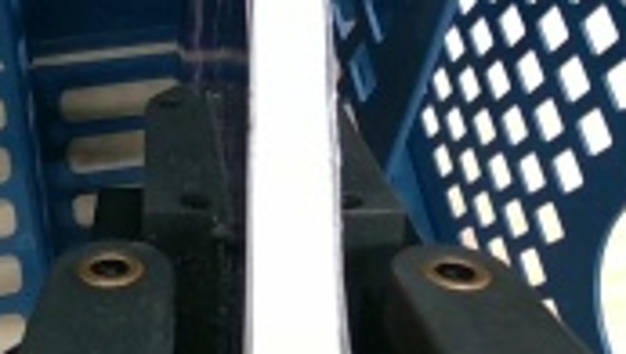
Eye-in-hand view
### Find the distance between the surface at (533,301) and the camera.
Roughly 7.6 cm from the viewpoint.

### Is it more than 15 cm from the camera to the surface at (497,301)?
No.

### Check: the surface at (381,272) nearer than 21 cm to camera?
Yes.

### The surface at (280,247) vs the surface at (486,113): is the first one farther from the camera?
No.

